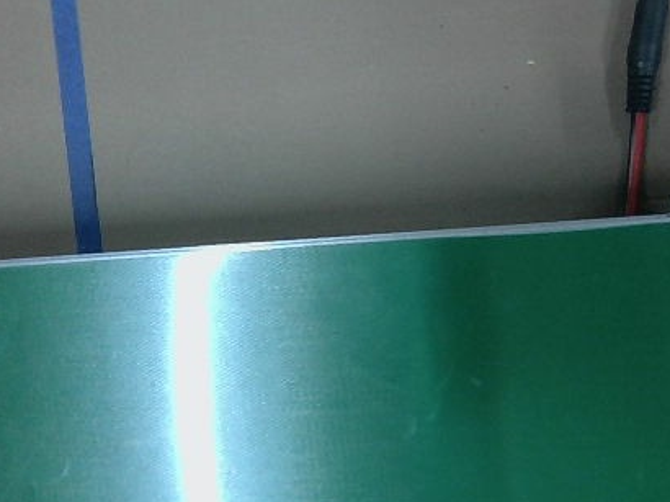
The spot at pixel (661,358) and the spot at pixel (185,41): how much farther off is the second one? -> That's about 9.2 cm.
Compared with the spot at pixel (25,237), is the spot at pixel (443,460) closer to the camera? -> yes
Give the 3D distance separating the spot at pixel (185,41) and the spot at pixel (443,460). -> Estimated: 17.6 cm.
In the actual world, the spot at pixel (59,159) is how far from the spot at pixel (25,237)? -> About 3.4 cm.
Calculate the distance from the spot at pixel (661,358) to the spot at pixel (376,4). -> About 15.5 cm apart.
What's the z-distance of the spot at pixel (59,159) from the camera? -> Roughly 29.8 cm.
